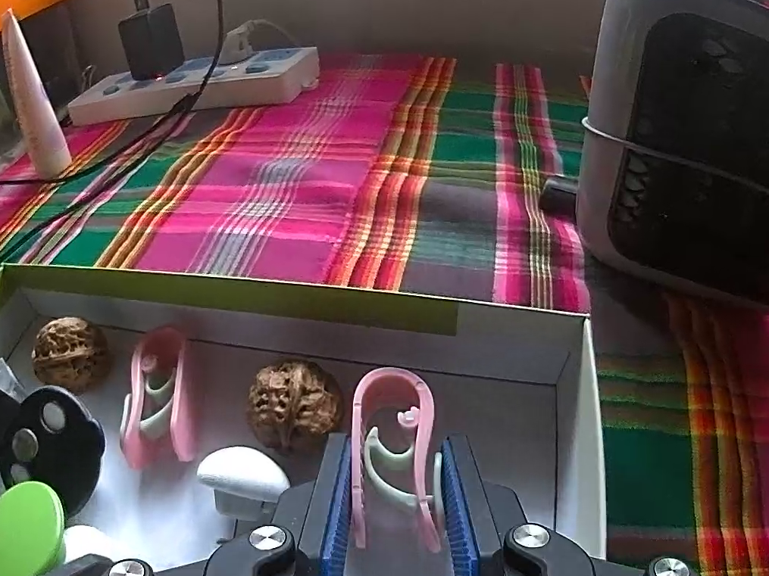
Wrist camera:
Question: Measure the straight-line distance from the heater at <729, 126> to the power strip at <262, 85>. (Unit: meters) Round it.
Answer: 0.30 m

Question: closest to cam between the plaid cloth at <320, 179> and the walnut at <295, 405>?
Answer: the walnut

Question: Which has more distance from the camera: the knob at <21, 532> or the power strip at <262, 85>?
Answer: the power strip

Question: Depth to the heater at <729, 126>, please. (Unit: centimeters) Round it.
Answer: 11 cm

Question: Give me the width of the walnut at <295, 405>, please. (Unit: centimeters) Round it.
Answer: 3 cm

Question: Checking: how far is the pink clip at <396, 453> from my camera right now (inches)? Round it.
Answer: 5 in

